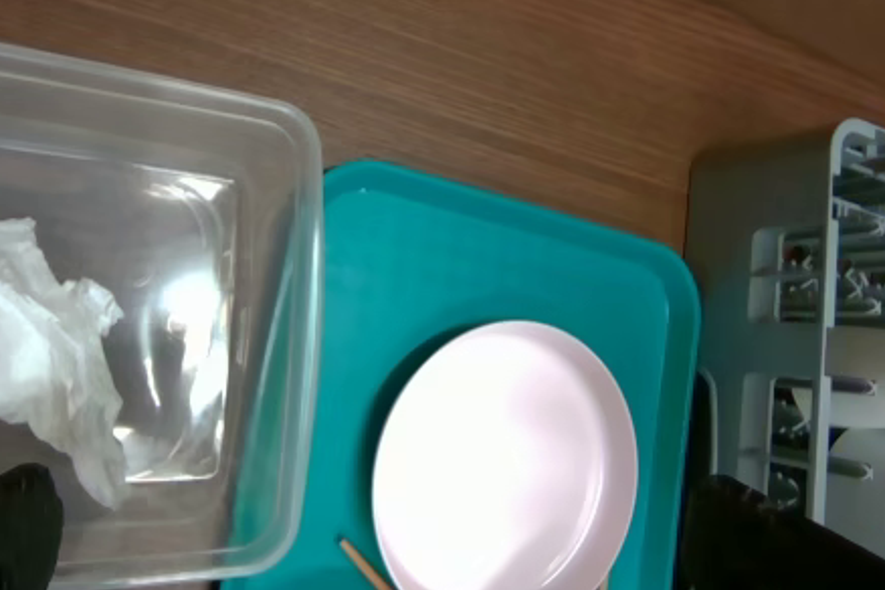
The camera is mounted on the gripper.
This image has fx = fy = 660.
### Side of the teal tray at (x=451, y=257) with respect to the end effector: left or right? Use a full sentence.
With respect to the fingers, the teal tray at (x=451, y=257) is located on the right.

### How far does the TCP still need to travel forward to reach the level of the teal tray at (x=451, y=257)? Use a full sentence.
The approach-axis offset between the TCP and the teal tray at (x=451, y=257) is 297 mm.

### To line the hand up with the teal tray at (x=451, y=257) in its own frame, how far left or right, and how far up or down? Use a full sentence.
Aligning the claw with the teal tray at (x=451, y=257) in the gripper's frame takes 46 mm right and 100 mm down.

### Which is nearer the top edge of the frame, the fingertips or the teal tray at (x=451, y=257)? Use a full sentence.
The teal tray at (x=451, y=257) is nearer the top of the frame than the fingertips.

